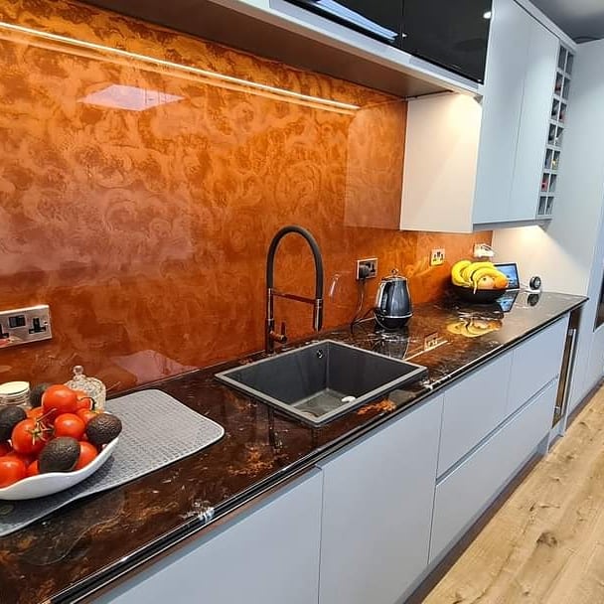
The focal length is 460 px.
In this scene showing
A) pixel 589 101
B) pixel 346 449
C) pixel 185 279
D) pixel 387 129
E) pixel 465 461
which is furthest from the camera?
pixel 589 101

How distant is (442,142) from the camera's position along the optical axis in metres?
2.03

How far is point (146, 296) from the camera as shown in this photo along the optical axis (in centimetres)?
133

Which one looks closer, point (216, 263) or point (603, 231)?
point (216, 263)

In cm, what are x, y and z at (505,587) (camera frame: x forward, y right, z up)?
(175, 78, -109)

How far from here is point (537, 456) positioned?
8.60ft

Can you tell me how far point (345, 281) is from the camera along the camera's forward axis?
6.58 feet

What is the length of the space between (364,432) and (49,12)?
1.24 m

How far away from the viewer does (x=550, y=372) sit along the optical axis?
240cm

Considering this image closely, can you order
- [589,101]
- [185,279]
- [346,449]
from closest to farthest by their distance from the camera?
[346,449] < [185,279] < [589,101]

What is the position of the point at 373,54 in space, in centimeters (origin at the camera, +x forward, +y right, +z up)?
(136, 21, 74)

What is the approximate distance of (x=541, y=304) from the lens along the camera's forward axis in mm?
2574

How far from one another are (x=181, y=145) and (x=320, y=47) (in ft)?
1.65

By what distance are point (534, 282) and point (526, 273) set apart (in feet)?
0.56

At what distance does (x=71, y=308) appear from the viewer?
118 cm

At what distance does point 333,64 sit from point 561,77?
1761 millimetres

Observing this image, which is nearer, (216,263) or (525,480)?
(216,263)

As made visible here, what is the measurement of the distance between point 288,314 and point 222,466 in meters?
0.88

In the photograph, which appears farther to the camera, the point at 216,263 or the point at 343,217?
the point at 343,217

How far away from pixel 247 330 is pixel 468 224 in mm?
1106

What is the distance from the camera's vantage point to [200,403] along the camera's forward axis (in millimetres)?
1251

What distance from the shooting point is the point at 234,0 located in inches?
40.3

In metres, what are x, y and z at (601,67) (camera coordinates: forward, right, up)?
(2.57, 1.69, 1.32)
